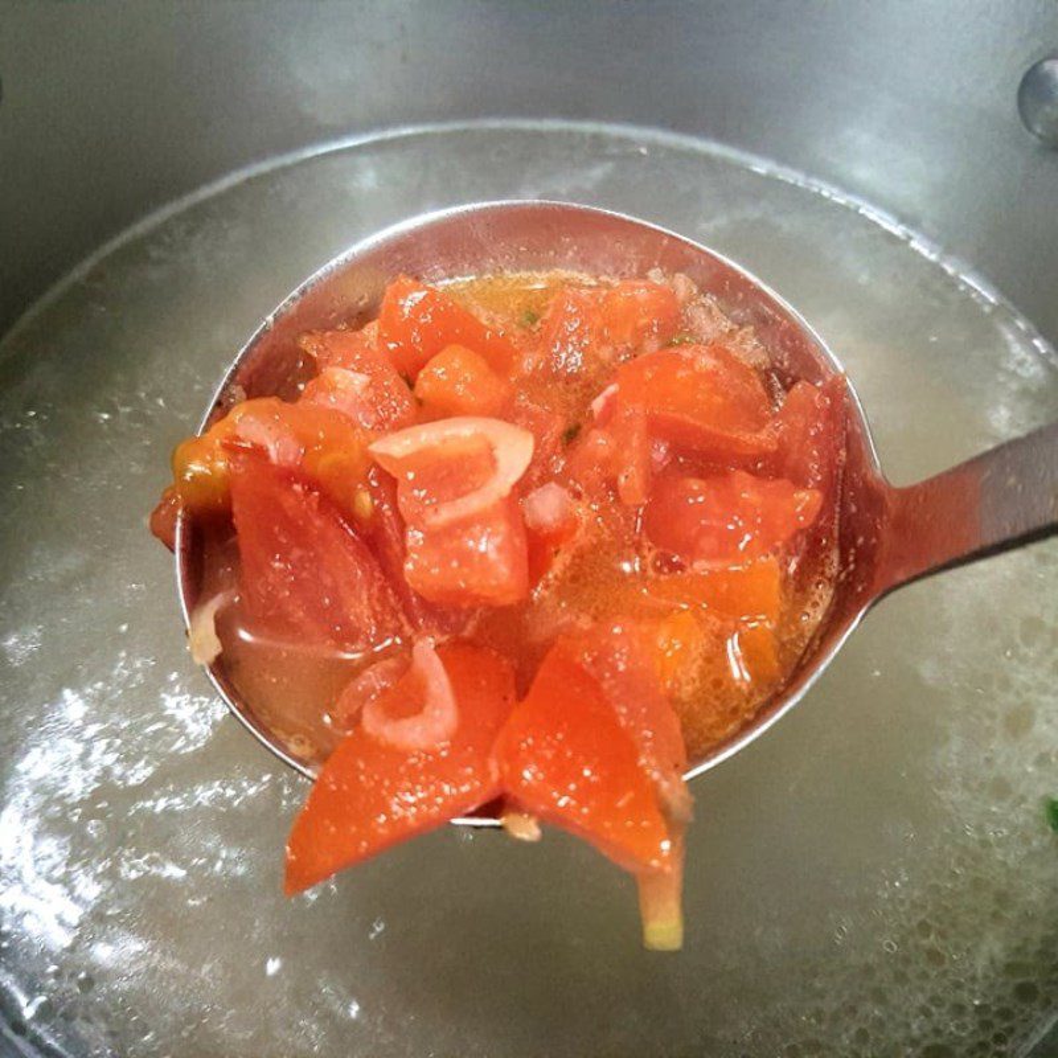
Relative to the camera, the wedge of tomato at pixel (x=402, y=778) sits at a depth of 0.170 m.
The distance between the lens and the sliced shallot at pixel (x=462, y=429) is 0.184 m.
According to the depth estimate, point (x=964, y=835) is 0.204 m from the camera.
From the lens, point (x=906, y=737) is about 0.210 m away.
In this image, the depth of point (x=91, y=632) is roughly 0.218 m.
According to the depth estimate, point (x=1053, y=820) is 0.204 m from the camera.
